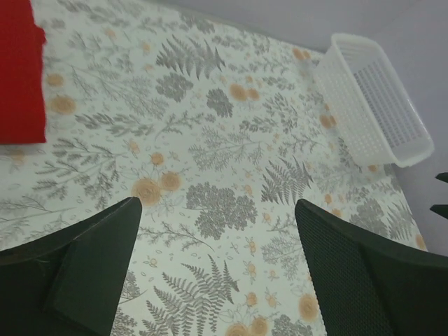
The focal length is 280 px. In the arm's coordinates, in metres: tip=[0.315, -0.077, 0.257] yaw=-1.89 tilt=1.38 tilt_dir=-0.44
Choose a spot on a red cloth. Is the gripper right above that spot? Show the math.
Red cloth: at (22, 38)
Going straight down, the gripper lands at: (117, 261)
Gap right in the picture ~ -0.159 m
Gap up in the picture ~ 0.227 m
Picture right, in the arm's axes = (cos(yaw), sin(yaw)) = (cos(-1.89), sin(-1.89)) = (-0.314, -0.949)
Picture up, in the arm's axes = (-sin(yaw), cos(yaw)) = (0.949, -0.314)
Move = gap right * picture right + gap up * picture up = -0.159 * (-0.314, -0.949) + 0.227 * (0.949, -0.314) = (0.265, 0.080) m
New position = tip + move = (0.315, -0.077) + (0.265, 0.080) = (0.580, 0.003) m
Distance to move = sqrt(0.265**2 + 0.080**2) = 0.277 m
Lined up (within 0.02 m)? 0.277 >= 0.02, so no
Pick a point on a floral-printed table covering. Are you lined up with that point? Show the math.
Floral-printed table covering: at (194, 115)
Going straight down, the gripper lands at: (117, 261)
Gap right in the picture ~ 0.086 m
Gap up in the picture ~ 0.246 m
Picture right, in the arm's axes = (cos(yaw), sin(yaw)) = (cos(-1.89), sin(-1.89)) = (-0.314, -0.949)
Picture up, in the arm's axes = (-sin(yaw), cos(yaw)) = (0.949, -0.314)
Move = gap right * picture right + gap up * picture up = 0.086 * (-0.314, -0.949) + 0.246 * (0.949, -0.314) = (0.206, -0.159) m
New position = tip + move = (0.315, -0.077) + (0.206, -0.159) = (0.521, -0.236) m
Distance to move = sqrt(0.206**2 + (-0.159)**2) = 0.260 m
Lined up (within 0.02 m)? 0.260 >= 0.02, so no
